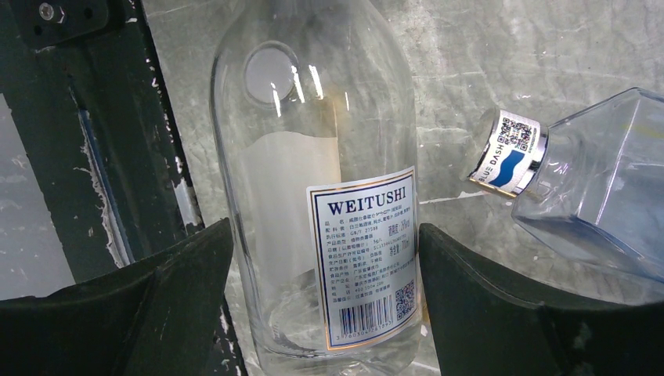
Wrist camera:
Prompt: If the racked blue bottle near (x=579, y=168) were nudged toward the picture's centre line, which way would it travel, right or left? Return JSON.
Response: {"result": "left"}

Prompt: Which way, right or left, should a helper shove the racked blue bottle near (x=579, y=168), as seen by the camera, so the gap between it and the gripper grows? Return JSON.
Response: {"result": "right"}

